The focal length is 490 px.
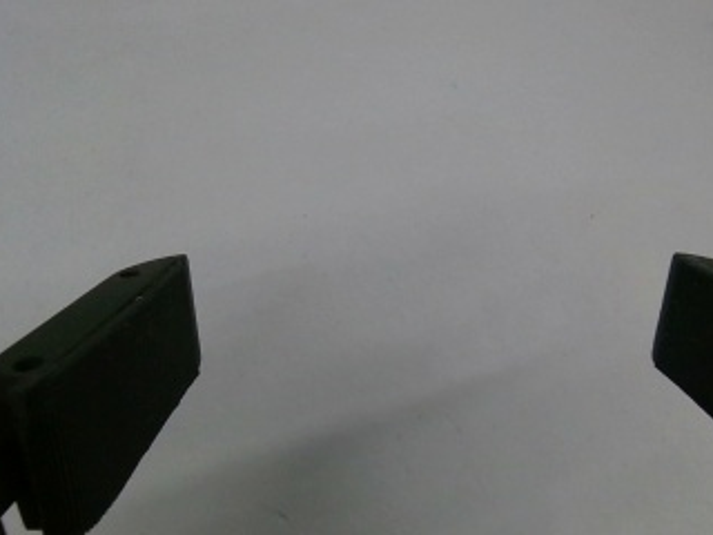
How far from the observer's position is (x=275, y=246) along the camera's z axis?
16.0 centimetres

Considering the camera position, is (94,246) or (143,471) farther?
(94,246)

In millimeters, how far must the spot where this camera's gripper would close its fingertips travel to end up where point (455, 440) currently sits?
55

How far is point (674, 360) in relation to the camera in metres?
0.087

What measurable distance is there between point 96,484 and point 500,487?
0.340 ft

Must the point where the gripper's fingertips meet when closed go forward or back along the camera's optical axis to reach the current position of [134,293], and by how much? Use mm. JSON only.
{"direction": "back", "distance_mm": 34}

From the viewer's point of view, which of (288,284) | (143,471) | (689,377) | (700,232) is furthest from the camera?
(700,232)

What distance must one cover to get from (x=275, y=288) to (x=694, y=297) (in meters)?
0.112

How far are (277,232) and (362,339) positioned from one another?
4.6 cm

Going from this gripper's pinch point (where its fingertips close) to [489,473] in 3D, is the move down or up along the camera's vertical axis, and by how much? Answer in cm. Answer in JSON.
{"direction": "down", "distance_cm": 5.6}

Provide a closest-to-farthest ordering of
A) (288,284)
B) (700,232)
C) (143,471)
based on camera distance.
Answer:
(143,471) < (288,284) < (700,232)

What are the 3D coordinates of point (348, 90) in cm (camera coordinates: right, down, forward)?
(-0.3, -7.1, 19.5)

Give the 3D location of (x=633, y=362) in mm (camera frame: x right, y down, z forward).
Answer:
(91, 31, 151)

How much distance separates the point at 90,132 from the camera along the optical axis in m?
0.175

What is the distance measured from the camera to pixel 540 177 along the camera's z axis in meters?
0.183

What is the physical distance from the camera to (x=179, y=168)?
172 millimetres

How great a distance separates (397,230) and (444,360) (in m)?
0.047

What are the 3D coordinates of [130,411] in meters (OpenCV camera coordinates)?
(-0.033, 0.021, 0.074)

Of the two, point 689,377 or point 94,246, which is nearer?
point 689,377

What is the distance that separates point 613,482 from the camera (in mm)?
133

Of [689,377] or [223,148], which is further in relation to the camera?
[223,148]

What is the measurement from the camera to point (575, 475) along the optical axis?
13.4 cm

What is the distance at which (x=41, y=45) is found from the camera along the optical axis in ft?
0.631

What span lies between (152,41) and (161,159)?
0.060m

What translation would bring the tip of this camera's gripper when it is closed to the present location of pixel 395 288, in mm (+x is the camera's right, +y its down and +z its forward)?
(-6, 5, 46)

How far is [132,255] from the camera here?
155mm

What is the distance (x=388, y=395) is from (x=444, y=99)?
0.124 metres
